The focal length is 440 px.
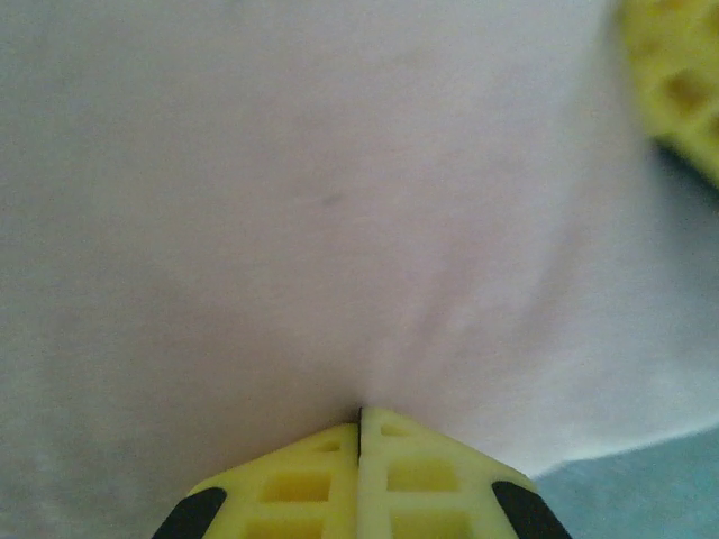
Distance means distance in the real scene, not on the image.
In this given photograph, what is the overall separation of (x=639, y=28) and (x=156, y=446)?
139 millimetres

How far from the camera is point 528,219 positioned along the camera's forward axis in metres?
0.12

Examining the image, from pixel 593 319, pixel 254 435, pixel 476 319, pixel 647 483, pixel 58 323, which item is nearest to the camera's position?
pixel 58 323

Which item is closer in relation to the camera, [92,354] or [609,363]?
[92,354]

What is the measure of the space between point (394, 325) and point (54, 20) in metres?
0.08

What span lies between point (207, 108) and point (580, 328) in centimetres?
12.3

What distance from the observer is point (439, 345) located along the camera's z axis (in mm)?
114

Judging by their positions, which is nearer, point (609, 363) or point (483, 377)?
point (483, 377)

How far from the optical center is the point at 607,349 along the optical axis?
0.15m

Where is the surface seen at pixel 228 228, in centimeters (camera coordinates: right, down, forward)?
(-2.3, -0.8, 8.2)

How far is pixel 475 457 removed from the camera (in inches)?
2.63

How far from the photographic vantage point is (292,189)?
3.38 inches

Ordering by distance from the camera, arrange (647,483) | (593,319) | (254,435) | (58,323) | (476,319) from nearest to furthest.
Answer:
(58,323), (254,435), (476,319), (593,319), (647,483)

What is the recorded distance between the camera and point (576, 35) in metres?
0.11

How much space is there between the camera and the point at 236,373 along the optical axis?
90 mm

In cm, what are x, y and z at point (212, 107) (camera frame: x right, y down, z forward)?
(-2.4, -2.8, 7.6)

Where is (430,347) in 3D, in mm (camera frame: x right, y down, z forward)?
(20, 20, 112)

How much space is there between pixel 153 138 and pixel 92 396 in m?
0.05

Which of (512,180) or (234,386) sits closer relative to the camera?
(234,386)

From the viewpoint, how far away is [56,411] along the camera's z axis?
0.253ft

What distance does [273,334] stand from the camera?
0.09 meters

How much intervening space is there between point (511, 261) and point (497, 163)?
2.7 centimetres

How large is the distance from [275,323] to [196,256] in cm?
2.1
